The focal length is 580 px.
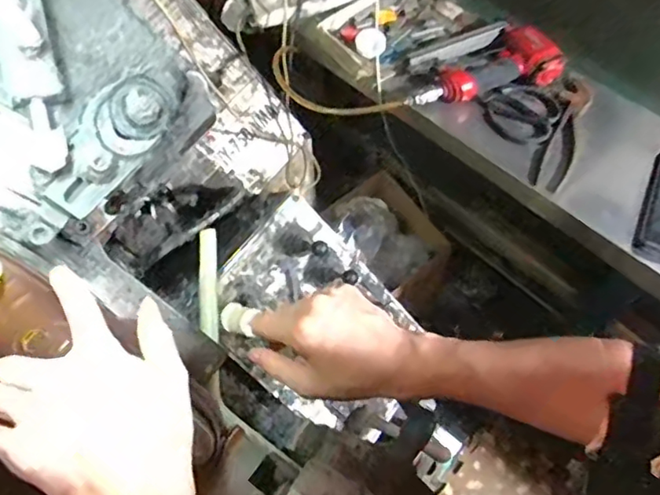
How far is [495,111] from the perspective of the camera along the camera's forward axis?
90.5 cm

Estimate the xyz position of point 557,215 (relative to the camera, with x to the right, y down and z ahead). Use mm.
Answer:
(329, -46, 836)

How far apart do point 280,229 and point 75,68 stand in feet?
1.38

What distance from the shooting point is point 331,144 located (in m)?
1.63

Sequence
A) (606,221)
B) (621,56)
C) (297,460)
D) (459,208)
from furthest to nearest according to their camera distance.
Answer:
(459,208)
(621,56)
(606,221)
(297,460)

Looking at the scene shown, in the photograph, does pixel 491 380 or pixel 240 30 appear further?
pixel 240 30

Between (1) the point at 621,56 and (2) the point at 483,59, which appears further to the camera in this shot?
(1) the point at 621,56

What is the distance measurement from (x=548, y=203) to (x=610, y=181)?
0.318ft

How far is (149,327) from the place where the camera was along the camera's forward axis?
41.3cm

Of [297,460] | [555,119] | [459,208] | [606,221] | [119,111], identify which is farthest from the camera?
[459,208]

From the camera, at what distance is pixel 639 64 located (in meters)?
1.22

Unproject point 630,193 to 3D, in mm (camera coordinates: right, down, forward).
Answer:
(431, -77, 830)

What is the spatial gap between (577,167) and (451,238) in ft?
2.53

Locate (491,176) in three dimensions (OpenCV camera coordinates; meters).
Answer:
(0.250, -0.110, 0.895)

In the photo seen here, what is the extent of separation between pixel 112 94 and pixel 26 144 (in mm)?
93

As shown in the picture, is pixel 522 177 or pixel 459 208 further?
pixel 459 208

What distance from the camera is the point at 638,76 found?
1.23 m

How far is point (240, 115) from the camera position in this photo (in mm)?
1065

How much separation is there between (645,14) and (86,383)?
1.27m

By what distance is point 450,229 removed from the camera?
1582 mm

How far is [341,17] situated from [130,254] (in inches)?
21.17

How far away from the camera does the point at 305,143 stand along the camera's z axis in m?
1.14

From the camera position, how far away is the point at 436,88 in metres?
0.89
